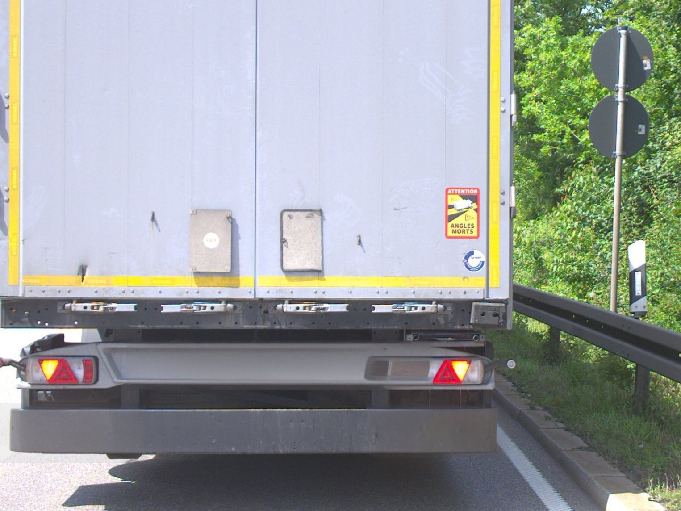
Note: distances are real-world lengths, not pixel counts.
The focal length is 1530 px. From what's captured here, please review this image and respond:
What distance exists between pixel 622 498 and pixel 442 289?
5.00 feet

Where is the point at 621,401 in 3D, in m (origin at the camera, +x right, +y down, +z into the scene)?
(2.13, 1.10, 11.57)

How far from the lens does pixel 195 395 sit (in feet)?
27.5

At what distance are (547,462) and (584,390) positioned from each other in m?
3.11

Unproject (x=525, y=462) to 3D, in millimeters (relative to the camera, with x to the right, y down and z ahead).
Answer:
(1175, 1304, 9704)

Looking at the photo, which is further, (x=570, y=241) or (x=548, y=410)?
(x=570, y=241)

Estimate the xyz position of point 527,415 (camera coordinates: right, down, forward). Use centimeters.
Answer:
(143, 121, 1168)

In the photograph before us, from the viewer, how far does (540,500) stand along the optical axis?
8401 millimetres

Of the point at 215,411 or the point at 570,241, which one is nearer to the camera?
the point at 215,411

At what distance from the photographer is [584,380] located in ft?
42.9

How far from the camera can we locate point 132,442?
300 inches

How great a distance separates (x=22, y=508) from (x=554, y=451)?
3680mm

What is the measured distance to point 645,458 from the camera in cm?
911

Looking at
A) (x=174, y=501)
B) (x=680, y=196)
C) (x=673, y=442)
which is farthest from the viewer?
(x=680, y=196)

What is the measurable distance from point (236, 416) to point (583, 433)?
9.17 feet

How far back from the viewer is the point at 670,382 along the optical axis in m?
11.0

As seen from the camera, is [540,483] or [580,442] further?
[580,442]

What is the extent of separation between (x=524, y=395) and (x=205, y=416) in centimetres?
456

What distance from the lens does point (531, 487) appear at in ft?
29.1

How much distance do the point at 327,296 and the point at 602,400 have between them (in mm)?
4189

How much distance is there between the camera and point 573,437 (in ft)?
33.6

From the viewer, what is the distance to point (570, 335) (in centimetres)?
1491

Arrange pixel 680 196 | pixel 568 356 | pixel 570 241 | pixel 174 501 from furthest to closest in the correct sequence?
1. pixel 570 241
2. pixel 680 196
3. pixel 568 356
4. pixel 174 501
